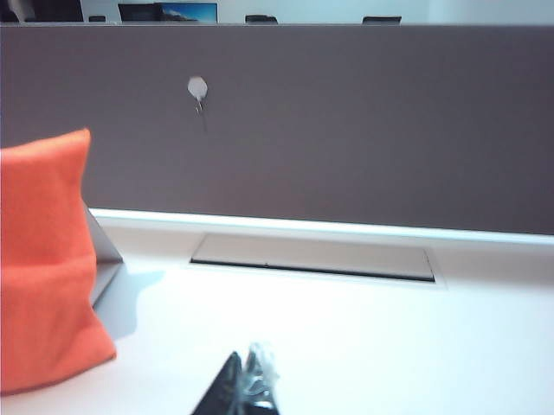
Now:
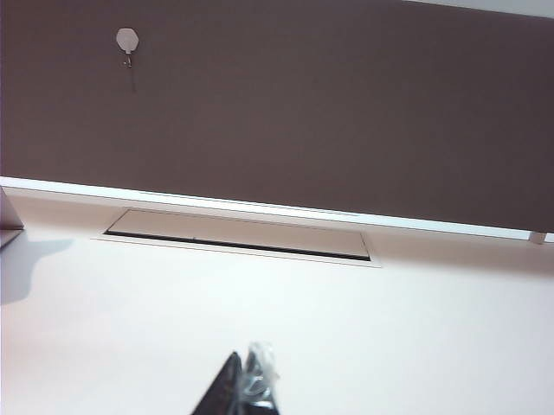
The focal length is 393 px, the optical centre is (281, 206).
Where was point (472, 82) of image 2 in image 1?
[540, 94]
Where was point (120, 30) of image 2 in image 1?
[191, 80]
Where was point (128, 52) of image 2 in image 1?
[199, 98]
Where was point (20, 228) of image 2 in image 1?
[120, 261]
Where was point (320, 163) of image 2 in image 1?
[382, 183]
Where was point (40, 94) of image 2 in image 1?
[126, 139]
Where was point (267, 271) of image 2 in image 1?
[335, 298]
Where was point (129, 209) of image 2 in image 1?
[208, 234]
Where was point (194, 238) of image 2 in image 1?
[267, 263]
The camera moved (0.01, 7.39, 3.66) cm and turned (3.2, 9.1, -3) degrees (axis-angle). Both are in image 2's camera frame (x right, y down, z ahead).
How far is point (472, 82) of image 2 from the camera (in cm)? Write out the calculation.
Same point in image 1: (540, 94)
Lens distortion: small
Without the rotation = (540, 94) rotated by (-3.2, -9.1, 3) degrees = (460, 137)
Shift in y = 137 − 82 = 55 px
Pixels from centre = 137 − 206 = -69 px
Depth = (focal length × move down − pixels from centre × move ahead) ÷ shift = (393 × 7.39 − (-69) × 3.66) ÷ 55 = (2904.27 − (-252.54)) ÷ 55 = 3156.81 ÷ 55 = 57.4 cm
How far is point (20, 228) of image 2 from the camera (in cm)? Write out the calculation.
Same point in image 1: (120, 261)
Lens distortion: small
Without the rotation = (120, 261) rotated by (-3.2, -9.1, 3) degrees = (36, 278)
Shift in y = 278 − 228 = 50 px
Pixels from centre = 278 − 206 = 72 px
Depth = (focal length × move down − pixels from centre × move ahead) ÷ shift = (393 × 7.39 − 72 × 3.66) ÷ 50 = (2904.27 − 263.52) ÷ 50 = 2640.75 ÷ 50 = 52.8 cm
